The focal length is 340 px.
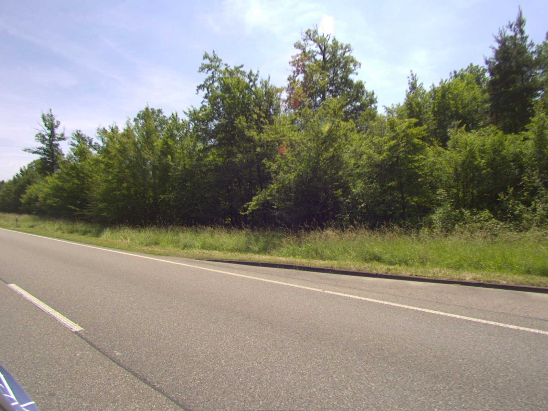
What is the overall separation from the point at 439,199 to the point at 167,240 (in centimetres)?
1320

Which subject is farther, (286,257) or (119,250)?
(119,250)

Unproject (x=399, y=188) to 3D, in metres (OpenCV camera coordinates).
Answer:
(5.69, -0.74, 15.51)

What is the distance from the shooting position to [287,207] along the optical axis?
17.2 metres

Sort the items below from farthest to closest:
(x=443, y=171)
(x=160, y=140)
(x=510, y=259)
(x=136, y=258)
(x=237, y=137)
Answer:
(x=160, y=140), (x=237, y=137), (x=443, y=171), (x=136, y=258), (x=510, y=259)

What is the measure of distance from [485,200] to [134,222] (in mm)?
27238

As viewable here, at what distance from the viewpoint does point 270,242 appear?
13665mm

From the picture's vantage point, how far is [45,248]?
14.2m

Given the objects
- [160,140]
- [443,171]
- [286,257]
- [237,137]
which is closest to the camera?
[286,257]

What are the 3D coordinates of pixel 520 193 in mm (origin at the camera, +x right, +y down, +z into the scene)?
(9768, -459, 13646)

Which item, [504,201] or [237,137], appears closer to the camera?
[504,201]

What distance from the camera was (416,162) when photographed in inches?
658

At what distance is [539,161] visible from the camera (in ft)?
50.1

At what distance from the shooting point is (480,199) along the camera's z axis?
14.6 meters

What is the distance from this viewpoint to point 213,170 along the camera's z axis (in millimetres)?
23291

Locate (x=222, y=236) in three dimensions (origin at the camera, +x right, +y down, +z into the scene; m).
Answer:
(-2.46, 1.43, 16.11)

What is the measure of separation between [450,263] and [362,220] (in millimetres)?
5879

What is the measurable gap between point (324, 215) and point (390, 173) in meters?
3.94

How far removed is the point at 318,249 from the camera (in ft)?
39.2

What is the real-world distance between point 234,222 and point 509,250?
20370 millimetres

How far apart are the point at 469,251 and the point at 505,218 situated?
5.37 metres

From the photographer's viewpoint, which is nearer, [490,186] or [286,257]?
[286,257]

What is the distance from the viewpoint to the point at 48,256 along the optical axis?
1185cm
